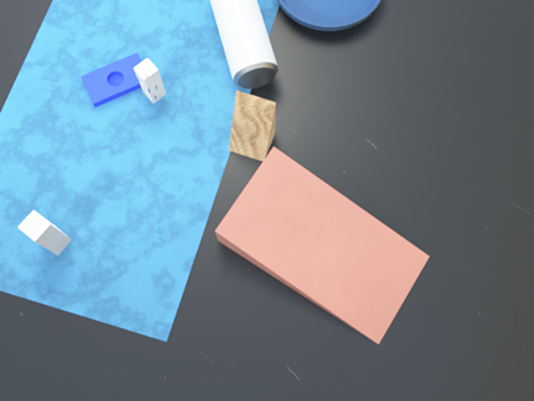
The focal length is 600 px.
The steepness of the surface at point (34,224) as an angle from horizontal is 0 degrees.
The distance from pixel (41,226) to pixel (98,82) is 20.0 centimeters.
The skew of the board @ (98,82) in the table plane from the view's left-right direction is 26 degrees.
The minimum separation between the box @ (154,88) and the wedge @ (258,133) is 9.3 centimeters.
